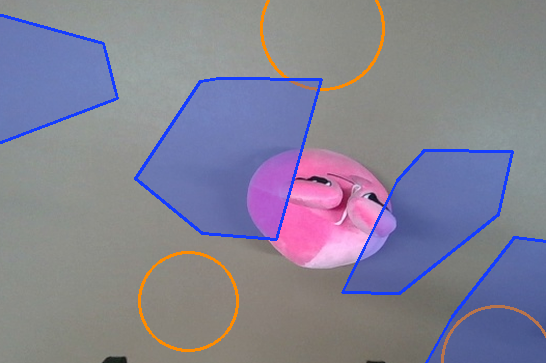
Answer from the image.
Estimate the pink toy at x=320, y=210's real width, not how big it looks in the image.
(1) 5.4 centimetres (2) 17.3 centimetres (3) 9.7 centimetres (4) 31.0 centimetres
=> 2
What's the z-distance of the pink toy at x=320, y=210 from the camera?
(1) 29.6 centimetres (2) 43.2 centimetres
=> 2
